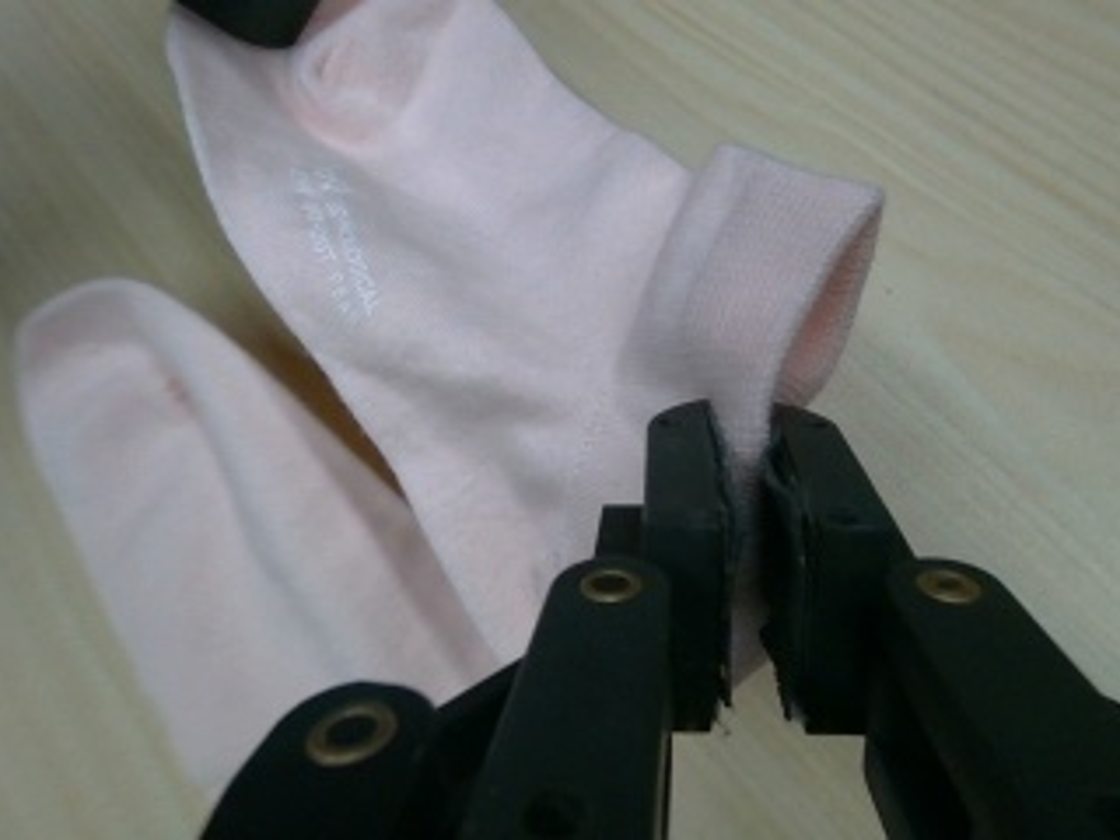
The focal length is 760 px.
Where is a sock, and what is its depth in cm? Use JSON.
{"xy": [278, 596], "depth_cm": 18.6}
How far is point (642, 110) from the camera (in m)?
0.227
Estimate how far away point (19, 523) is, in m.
0.203
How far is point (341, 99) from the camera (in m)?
0.164
